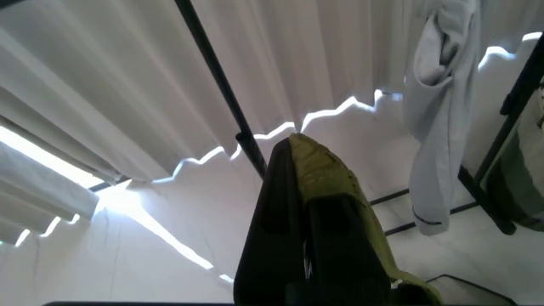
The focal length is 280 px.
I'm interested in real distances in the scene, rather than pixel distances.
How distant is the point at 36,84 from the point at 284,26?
103.7 cm

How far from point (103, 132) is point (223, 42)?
744mm

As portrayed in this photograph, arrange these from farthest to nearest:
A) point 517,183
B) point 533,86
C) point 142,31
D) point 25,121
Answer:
point 25,121, point 142,31, point 517,183, point 533,86

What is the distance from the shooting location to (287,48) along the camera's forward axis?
125.0 centimetres

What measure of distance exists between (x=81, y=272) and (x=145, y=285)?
42.4 cm

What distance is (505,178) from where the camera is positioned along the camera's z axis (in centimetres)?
93.5

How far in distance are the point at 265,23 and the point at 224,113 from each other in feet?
1.637

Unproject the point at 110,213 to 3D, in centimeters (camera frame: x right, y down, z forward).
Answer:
(-93.3, 34.8, 160.6)

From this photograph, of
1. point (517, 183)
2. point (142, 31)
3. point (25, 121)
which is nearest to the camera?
point (517, 183)

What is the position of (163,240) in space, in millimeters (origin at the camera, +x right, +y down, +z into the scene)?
(-543, 445, 1412)

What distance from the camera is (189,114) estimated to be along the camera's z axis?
1390 mm

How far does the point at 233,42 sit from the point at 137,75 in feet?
1.432

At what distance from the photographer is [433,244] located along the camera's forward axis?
1.060 metres

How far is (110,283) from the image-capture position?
4.448ft

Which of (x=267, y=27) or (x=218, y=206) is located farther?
(x=218, y=206)

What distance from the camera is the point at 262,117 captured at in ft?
5.001

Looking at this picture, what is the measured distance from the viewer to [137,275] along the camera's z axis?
1.341 metres

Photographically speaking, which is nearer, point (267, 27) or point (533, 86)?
point (533, 86)

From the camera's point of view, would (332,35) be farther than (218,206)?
No

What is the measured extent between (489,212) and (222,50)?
1.254 metres

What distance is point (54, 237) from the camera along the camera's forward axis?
1615 millimetres

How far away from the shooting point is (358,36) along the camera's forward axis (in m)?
1.255

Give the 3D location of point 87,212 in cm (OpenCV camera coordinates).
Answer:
(-107.7, 34.3, 162.4)
